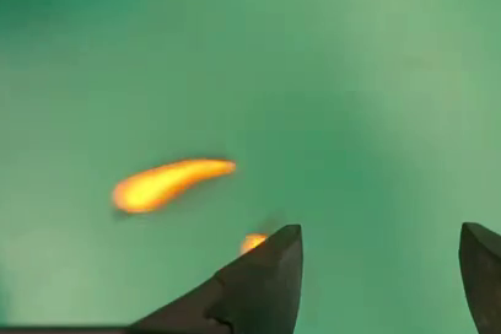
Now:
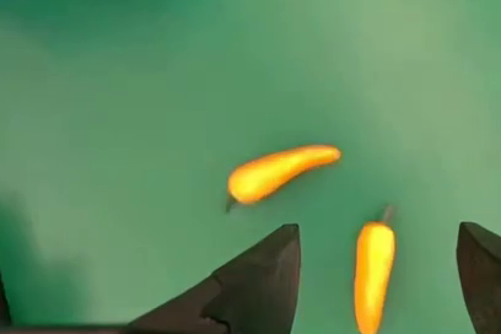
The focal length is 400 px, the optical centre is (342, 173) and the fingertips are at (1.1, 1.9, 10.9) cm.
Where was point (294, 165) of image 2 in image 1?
[183, 178]
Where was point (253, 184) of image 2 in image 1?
[142, 197]
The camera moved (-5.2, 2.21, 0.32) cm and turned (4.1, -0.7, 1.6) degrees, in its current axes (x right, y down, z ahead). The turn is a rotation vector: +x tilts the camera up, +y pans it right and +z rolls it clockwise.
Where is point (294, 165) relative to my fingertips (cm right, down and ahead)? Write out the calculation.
Same point in image 1: (183, 178)
Lens distortion: small
Without the rotation = (183, 178) rotated by (-4.1, 0.7, -1.6) degrees = (189, 211)
Shift in x = 189 - 294 = -105 px
Pixels from centre = 189 - 342 = -153 px
Depth = (focal length * move right - pixels from centre * move ahead) / shift = (400 * (-5.2) - (-153) * 0.32) / (-105) = (-2080 - (-48.96)) / (-105) = -2031.04 / (-105) = 19.3 cm
Right of the camera = (x - centre x) * depth / focal length = (294 - 342) * 19.3 / 400 = -2.3 cm
Down from the camera = (y - centre y) * depth / focal length = (165 - 173) * 19.3 / 400 = -0.4 cm
Offset = (right, down, depth) - fingertips = (-2.3, -0.4, 19.3) - (1.1, 1.9, 10.9) = (-3.4, -2.3, 8.4) cm
Between the fingers? no
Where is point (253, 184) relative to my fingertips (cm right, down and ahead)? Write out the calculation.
Same point in image 1: (142, 197)
Lens distortion: small
Without the rotation = (142, 197) rotated by (-4.1, 0.7, -1.6) degrees = (148, 231)
Shift in x = 148 - 253 = -105 px
Pixels from centre = 148 - 342 = -194 px
Depth = (focal length * move right - pixels from centre * move ahead) / shift = (400 * (-5.2) - (-194) * 0.32) / (-105) = (-2080 - (-62.08)) / (-105) = -2017.92 / (-105) = 19.2 cm
Right of the camera = (x - centre x) * depth / focal length = (253 - 342) * 19.2 / 400 = -4.3 cm
Down from the camera = (y - centre y) * depth / focal length = (184 - 173) * 19.2 / 400 = 0.5 cm
Offset = (right, down, depth) - fingertips = (-4.3, 0.5, 19.2) - (1.1, 1.9, 10.9) = (-5.4, -1.4, 8.3) cm
Between the fingers? no
